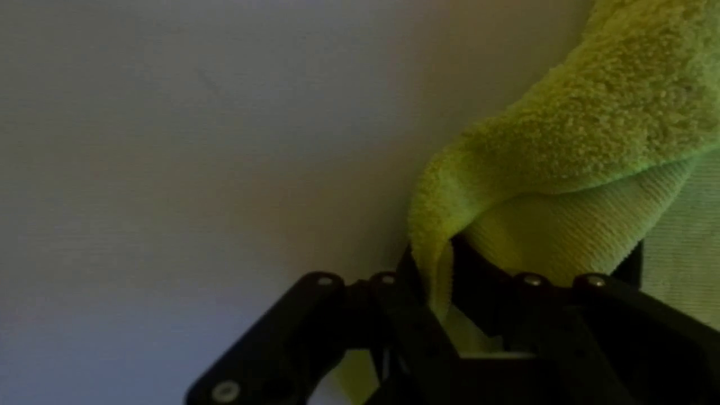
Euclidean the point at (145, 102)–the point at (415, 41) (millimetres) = 102
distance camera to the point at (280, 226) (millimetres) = 169
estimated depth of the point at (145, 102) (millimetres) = 154
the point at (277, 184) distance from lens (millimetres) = 164
